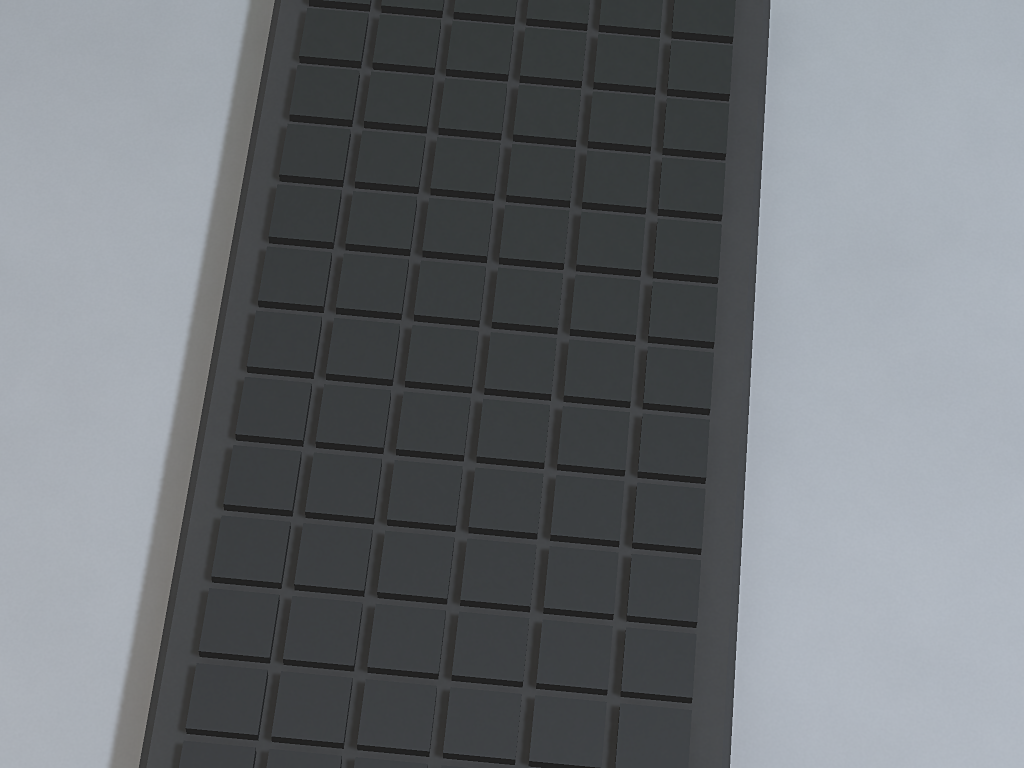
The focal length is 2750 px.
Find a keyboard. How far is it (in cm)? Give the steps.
Position in the image: (477, 395)
Endpoints: (209, 370), (749, 399)
Span in pixels = sqrt((749 - 209)**2 + (399 - 370)**2) = 541 px
Actual span ~ 13.0 cm
Distance = focal length * actual span / span in pixels = 2750 * 13.0 / 541 = 66.1 cm
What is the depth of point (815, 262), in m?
0.698
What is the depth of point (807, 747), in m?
0.627
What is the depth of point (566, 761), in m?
0.605
